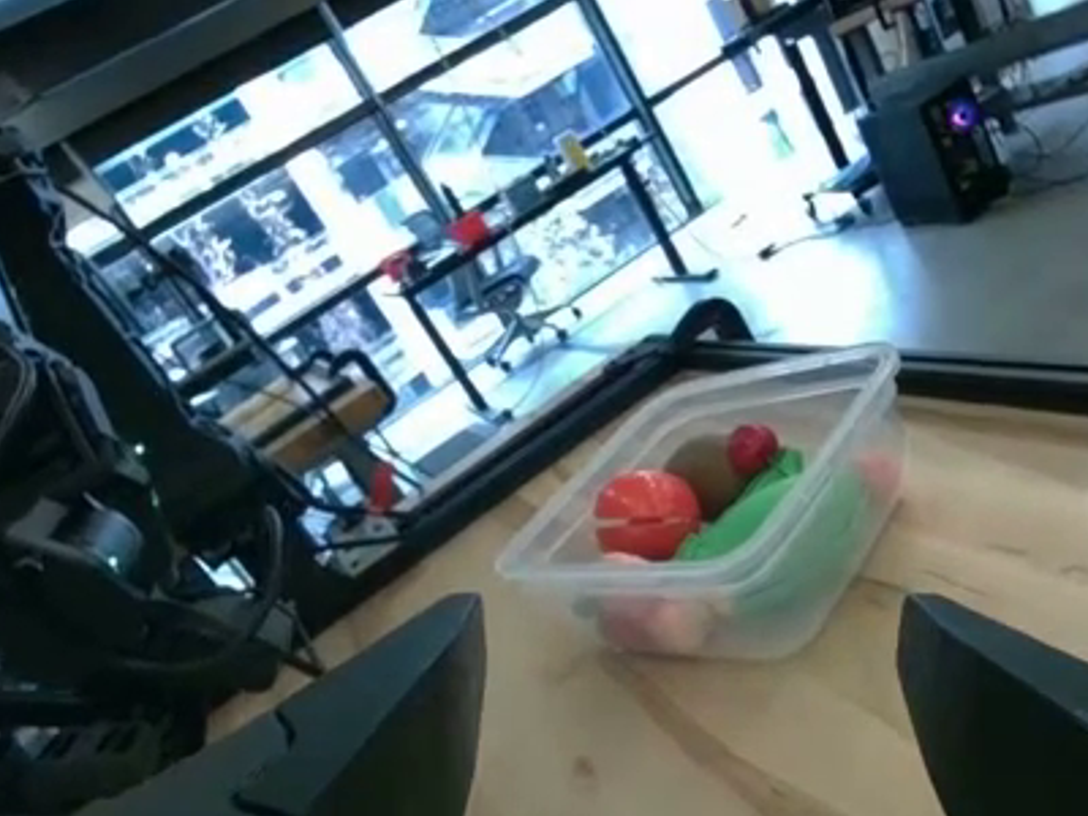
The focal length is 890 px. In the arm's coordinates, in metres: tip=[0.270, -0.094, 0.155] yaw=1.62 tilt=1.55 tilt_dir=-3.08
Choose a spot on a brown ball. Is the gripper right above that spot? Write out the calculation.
Brown ball: pixel (700, 461)
Going straight down, the gripper lands: below the image
Offset right in the image ~ -0.033 m
Offset up in the image ~ 0.361 m
Image right, in the arm's axes = (cos(yaw), sin(yaw)) = (cos(1.62), sin(1.62)) = (-0.049, 0.999)
Image up, in the arm's axes = (-sin(yaw), cos(yaw)) = (-0.999, -0.049)
Move = offset right * image right + offset up * image up = -0.033 * (-0.049, 0.999) + 0.361 * (-0.999, -0.049) = (-0.359, -0.051) m
Target = tip + move = (0.270, -0.094) + (-0.359, -0.051) = (-0.089, -0.145) m
Length of the move = sqrt((-0.359)**2 + (-0.051)**2) = 0.363 m
Lined up (within 0.02 m)? 0.363 >= 0.02, so no
